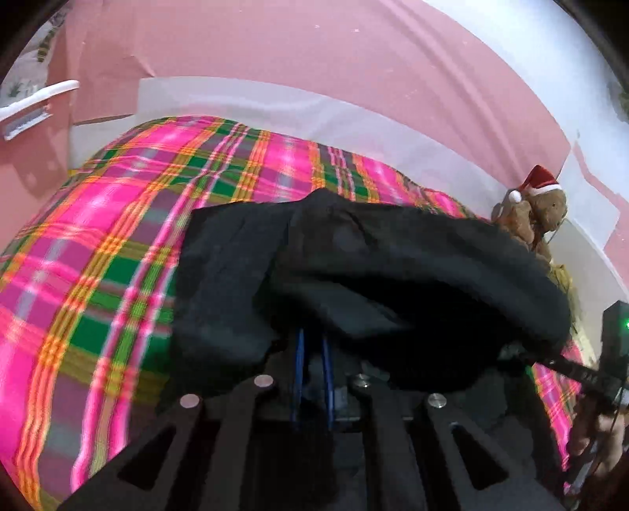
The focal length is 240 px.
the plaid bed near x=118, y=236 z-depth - 0.207 m
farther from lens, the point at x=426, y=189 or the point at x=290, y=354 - The point at x=426, y=189
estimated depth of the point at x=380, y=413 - 0.061 m
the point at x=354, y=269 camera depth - 0.103 m
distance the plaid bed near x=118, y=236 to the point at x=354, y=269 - 0.261 m
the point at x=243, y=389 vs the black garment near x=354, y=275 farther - The black garment near x=354, y=275
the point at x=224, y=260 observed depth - 0.173 m
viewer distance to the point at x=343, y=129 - 0.619 m
